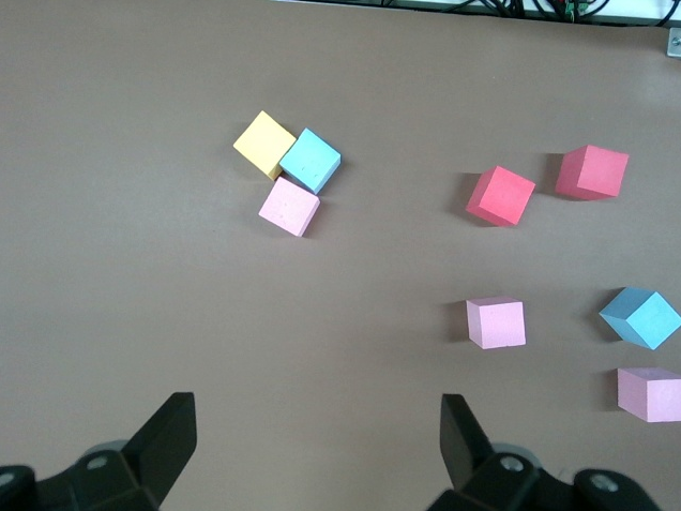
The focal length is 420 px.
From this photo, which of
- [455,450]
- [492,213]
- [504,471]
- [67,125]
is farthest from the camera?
[67,125]

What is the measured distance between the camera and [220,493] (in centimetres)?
63.7

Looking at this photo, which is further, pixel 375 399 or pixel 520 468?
pixel 375 399

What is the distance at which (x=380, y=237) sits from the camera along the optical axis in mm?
626

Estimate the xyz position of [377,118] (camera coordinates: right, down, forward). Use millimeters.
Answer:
(55, -204, 620)

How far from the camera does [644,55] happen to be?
61.8 cm

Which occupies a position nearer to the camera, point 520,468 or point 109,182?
point 520,468

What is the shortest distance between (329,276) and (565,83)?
18.10 inches

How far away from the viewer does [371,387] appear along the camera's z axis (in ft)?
2.076

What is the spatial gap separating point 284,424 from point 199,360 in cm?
16.3

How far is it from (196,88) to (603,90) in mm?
610

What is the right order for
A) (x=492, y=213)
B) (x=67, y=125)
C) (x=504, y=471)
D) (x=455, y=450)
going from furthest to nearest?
(x=67, y=125) → (x=492, y=213) → (x=455, y=450) → (x=504, y=471)

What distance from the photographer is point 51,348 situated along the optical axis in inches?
24.74

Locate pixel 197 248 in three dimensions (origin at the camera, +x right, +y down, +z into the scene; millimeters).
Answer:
(-215, -11, 625)

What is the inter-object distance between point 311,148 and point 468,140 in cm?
24.0

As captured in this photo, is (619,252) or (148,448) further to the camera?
(619,252)

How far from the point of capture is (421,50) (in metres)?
0.617

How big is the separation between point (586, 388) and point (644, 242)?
24.2 cm

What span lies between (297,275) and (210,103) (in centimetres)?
28.7

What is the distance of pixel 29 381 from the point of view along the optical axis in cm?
63.0

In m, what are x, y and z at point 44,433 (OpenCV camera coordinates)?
(-0.455, 0.273, 0.632)

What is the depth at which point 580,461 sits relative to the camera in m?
0.639

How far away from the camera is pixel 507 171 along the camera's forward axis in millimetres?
562
